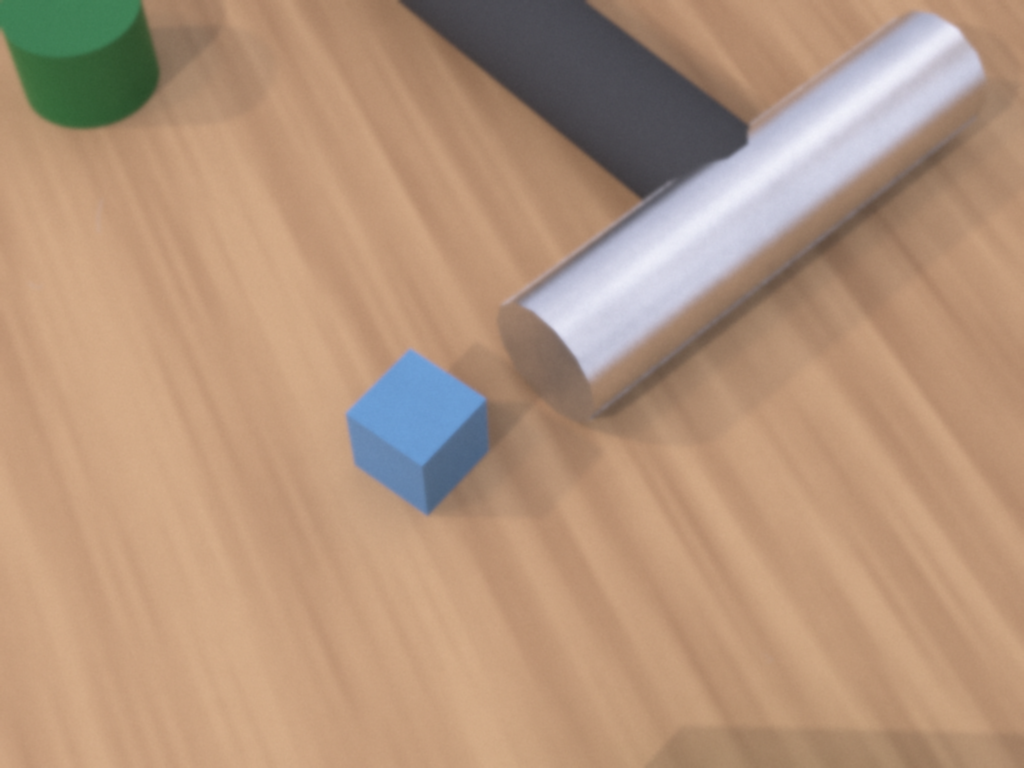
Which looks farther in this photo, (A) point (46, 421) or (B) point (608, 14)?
(B) point (608, 14)

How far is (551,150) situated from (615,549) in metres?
0.096

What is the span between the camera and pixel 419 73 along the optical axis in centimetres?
37.6

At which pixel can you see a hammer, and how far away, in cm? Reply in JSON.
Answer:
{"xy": [695, 176], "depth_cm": 32.6}

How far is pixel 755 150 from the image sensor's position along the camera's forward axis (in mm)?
327

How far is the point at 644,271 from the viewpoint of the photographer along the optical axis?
0.312m

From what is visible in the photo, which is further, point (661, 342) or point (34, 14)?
point (34, 14)

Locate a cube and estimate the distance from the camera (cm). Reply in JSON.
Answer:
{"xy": [418, 431], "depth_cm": 30.3}

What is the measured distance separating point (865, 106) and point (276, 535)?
14.0cm

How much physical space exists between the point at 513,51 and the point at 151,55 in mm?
80

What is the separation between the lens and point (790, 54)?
37.7cm

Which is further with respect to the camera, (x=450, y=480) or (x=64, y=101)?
(x=64, y=101)

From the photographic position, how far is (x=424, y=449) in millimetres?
301

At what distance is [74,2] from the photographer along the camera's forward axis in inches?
14.10

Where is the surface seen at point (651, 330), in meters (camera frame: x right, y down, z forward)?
(0.025, -0.010, 0.312)

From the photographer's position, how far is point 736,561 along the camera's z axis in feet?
1.011

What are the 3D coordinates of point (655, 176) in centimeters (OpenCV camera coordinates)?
(2.8, -4.1, 33.5)

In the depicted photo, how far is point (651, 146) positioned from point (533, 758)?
0.398 feet

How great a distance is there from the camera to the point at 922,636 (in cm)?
29.9
